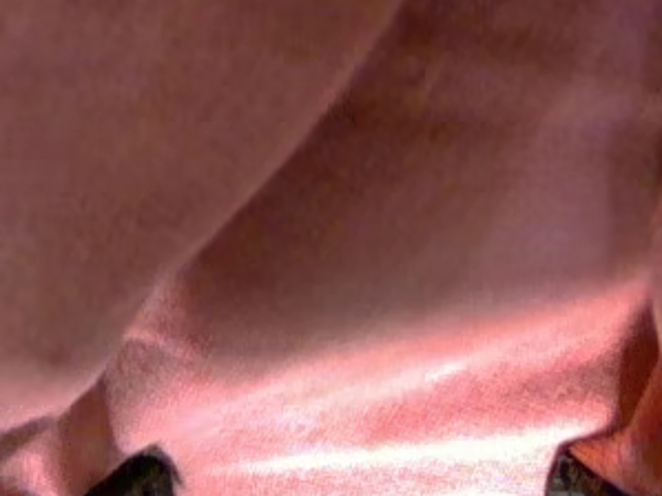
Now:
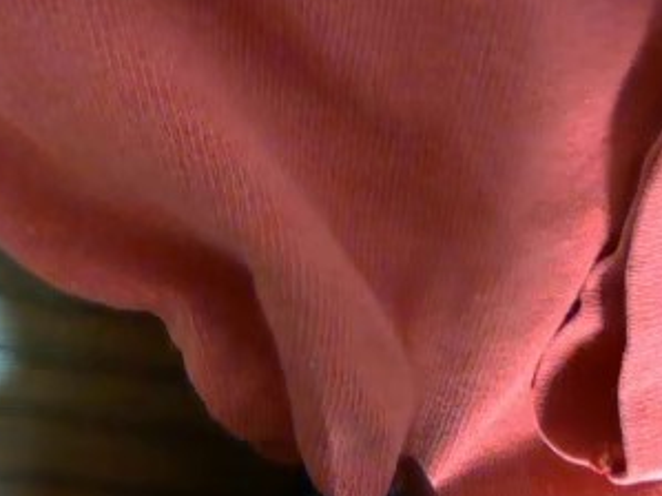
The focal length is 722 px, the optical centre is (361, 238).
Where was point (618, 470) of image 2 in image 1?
out of view
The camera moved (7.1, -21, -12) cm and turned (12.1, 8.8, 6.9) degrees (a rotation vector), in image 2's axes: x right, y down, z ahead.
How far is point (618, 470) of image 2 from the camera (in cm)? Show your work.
In image 1: out of view, so can't triangulate
Estimated depth ≈ 12.0 cm
